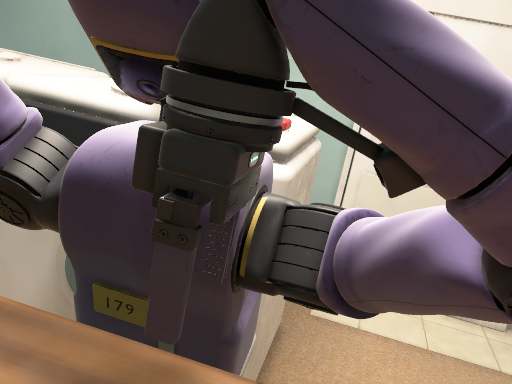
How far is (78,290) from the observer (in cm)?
52.2

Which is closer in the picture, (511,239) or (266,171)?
(511,239)

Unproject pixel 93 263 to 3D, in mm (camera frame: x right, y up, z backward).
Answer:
(-160, -70, -480)

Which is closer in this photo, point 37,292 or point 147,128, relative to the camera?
point 147,128

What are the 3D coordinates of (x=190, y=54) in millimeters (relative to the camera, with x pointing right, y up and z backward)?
(-31, 64, -229)

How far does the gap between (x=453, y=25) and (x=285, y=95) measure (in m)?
2.240

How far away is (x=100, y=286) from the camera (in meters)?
0.497

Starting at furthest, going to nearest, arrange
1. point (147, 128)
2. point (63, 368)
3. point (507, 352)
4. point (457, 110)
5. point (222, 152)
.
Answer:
point (507, 352), point (63, 368), point (147, 128), point (222, 152), point (457, 110)

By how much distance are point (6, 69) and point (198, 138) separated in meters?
1.440

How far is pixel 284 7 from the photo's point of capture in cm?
21.6

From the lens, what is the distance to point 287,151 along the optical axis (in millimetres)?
1185

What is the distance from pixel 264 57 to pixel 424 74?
71 millimetres

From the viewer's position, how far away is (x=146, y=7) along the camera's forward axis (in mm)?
306

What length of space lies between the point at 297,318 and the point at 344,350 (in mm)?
262

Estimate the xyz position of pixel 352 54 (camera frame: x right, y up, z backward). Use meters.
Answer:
(0.042, 0.060, -0.212)

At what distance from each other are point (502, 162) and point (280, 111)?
10.1cm

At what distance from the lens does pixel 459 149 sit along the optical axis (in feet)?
0.693

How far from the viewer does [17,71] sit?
4.848 ft

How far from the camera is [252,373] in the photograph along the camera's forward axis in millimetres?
1450

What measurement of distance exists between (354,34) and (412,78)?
0.031 m

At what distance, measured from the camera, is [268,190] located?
520mm

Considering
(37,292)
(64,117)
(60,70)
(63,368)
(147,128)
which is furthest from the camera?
(60,70)

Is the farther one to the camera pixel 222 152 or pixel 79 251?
pixel 79 251
